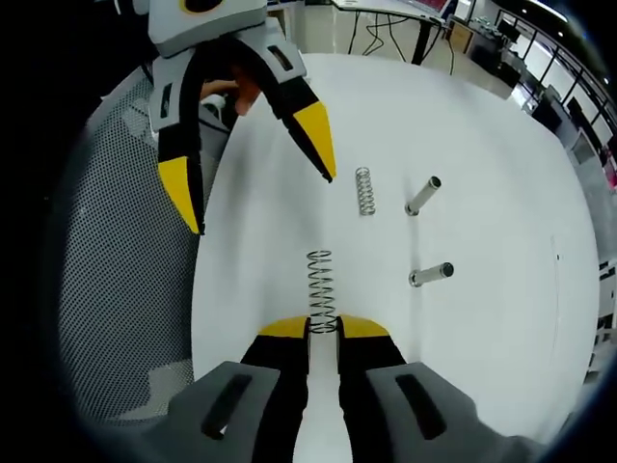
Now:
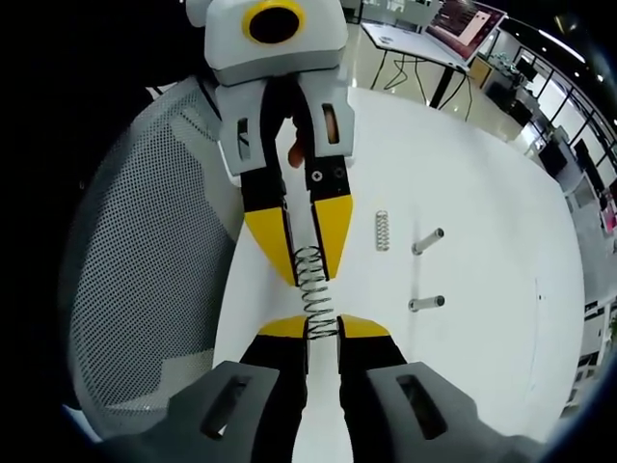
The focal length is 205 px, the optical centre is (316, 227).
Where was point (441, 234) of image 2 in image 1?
[437, 184]
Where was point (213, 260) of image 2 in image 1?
[185, 253]
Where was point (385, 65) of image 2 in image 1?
[358, 32]
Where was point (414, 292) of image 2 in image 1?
[414, 262]
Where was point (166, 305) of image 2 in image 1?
[140, 307]
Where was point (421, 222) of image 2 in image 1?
[412, 176]
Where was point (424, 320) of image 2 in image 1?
[430, 294]
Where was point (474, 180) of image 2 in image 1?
[468, 131]
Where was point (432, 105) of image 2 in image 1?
[412, 63]
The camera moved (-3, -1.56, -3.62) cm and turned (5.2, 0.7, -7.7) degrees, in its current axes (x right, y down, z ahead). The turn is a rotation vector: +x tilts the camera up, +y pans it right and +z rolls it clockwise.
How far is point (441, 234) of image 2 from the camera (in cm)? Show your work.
Match in image 1: (437, 184)
Lens distortion: too large to triangulate
Depth ≈ 19.4 cm
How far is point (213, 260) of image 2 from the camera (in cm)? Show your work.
Match in image 1: (185, 253)
Lens distortion: too large to triangulate
Depth ≈ 24.3 cm
